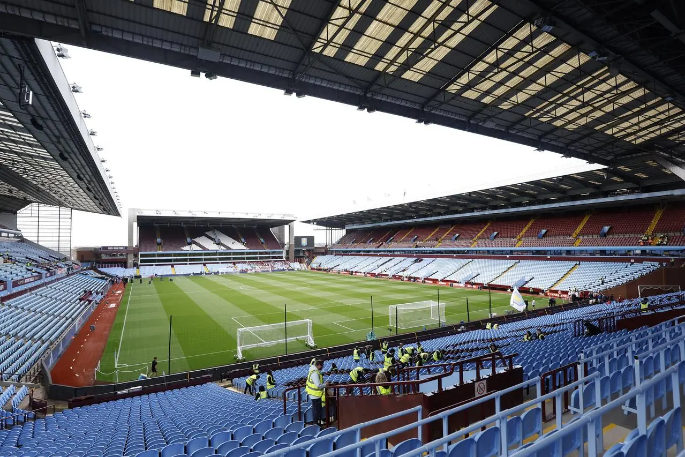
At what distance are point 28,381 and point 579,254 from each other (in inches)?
1825

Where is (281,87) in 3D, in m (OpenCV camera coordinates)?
(-1.97, -4.56, 11.25)

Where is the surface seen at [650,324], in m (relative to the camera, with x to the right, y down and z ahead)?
(11.32, 3.52, 12.82)

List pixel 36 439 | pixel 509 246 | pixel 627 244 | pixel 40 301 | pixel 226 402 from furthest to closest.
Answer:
pixel 509 246 > pixel 627 244 > pixel 40 301 > pixel 226 402 > pixel 36 439

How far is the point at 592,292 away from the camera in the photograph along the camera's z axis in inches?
1205

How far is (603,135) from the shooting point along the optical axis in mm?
18062

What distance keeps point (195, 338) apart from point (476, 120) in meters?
19.7

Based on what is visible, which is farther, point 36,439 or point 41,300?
point 41,300

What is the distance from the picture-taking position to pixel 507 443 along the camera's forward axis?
4.21 metres

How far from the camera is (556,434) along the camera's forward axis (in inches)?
103

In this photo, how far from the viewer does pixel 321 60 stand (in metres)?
10.7

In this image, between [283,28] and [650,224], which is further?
[650,224]

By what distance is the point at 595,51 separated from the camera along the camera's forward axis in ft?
32.8

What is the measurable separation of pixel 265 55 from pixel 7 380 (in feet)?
48.8

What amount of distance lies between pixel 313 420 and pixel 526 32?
12.0 metres

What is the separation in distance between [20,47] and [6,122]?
31.1ft

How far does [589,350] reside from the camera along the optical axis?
6.96 metres

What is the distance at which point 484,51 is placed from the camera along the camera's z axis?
36.3ft

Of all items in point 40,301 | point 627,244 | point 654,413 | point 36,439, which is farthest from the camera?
point 627,244

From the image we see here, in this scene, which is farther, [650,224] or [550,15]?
[650,224]

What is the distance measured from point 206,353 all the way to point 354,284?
100 feet

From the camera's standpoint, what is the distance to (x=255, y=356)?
18.0 metres

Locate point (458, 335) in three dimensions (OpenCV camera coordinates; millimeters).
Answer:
(6229, 5767, 18781)
